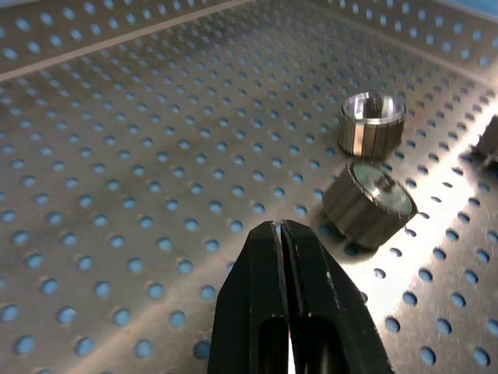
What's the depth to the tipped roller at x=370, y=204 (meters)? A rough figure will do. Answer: 0.13 m.
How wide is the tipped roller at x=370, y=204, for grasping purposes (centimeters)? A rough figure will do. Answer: 4 cm.
